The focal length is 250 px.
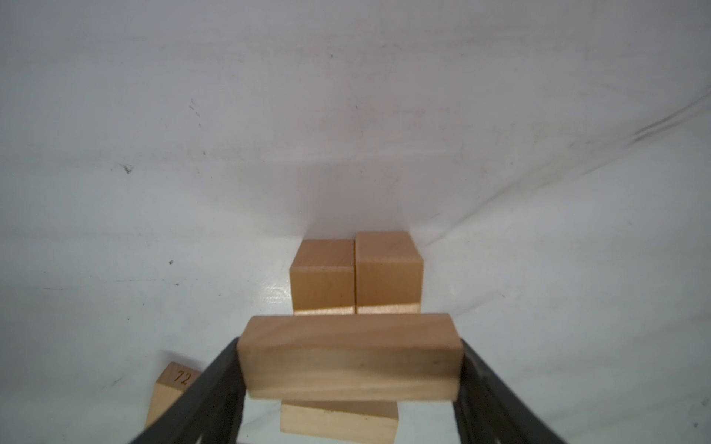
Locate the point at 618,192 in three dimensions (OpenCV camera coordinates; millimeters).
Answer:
(136, -9, 124)

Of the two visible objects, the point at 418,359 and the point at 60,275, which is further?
the point at 60,275

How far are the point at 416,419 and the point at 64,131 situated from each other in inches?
10.46

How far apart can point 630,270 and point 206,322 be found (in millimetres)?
248

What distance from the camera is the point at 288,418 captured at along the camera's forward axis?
15.9 centimetres

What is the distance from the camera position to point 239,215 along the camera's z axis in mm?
135

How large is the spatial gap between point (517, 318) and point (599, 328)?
1.94 inches

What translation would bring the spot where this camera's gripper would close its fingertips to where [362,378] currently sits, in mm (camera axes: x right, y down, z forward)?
(6, 3, -10)

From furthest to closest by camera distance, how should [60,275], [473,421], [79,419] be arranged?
[79,419] → [60,275] → [473,421]

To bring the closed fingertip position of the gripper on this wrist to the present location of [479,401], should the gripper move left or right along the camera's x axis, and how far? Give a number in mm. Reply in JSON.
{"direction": "right", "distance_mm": 39}

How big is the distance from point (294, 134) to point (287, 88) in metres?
0.019

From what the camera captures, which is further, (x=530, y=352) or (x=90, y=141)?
(x=530, y=352)

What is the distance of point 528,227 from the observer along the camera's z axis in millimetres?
131

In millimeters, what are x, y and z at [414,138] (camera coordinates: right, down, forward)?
(33, -33, 121)

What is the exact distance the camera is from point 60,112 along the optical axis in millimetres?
123

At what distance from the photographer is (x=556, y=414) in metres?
0.168

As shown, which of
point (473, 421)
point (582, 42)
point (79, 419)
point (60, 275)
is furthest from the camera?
point (79, 419)

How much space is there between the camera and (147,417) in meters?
0.163

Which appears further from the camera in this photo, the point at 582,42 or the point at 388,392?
the point at 582,42

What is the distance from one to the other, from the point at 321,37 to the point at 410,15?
40 mm

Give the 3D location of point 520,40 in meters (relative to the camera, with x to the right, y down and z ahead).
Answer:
(0.076, -0.069, 0.108)

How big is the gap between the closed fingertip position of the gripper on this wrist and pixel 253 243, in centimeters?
7.7

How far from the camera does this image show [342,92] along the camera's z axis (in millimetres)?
116

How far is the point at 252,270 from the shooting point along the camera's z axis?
145 mm

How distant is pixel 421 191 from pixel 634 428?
219 mm

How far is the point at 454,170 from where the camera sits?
0.125 m

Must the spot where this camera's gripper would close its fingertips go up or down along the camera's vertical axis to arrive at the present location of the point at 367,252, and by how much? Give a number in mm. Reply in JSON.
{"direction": "up", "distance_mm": 33}
